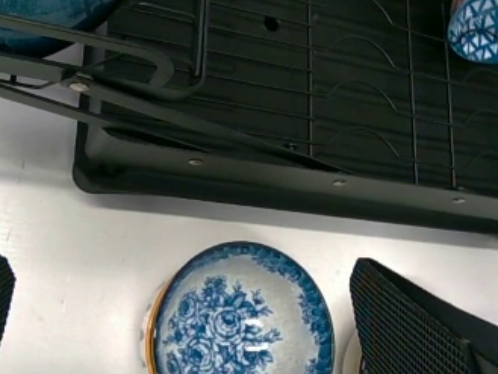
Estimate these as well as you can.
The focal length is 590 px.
camera depth of the blue-flowered bowl located at x=242, y=347:
392 mm
left or right the blue-flowered bowl located at x=242, y=347:
right
